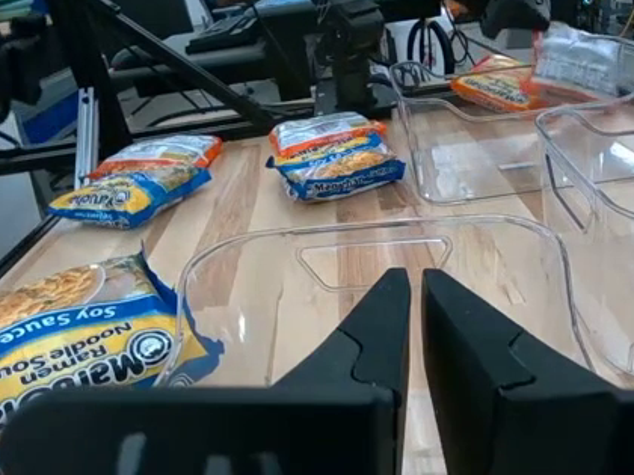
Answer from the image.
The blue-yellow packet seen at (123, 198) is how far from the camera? 21.6 inches.
